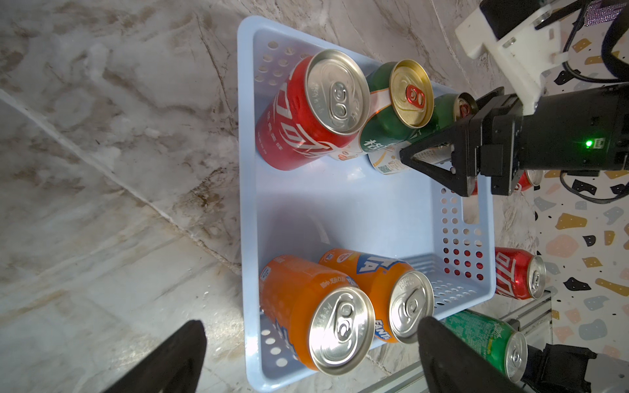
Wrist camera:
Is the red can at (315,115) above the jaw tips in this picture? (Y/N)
Y.
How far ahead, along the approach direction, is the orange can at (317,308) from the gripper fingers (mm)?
35 millimetres.
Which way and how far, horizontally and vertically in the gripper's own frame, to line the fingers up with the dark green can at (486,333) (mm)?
217 millimetres to the right, 167 millimetres down.
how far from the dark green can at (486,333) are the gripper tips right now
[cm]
29.6 centimetres.
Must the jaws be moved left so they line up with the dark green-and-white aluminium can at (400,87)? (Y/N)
N.
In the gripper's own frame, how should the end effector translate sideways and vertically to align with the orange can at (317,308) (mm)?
5 millimetres to the right, 31 millimetres down.
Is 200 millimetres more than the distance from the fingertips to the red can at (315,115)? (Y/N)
Y.
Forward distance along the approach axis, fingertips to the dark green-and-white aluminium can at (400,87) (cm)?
14.0 centimetres.
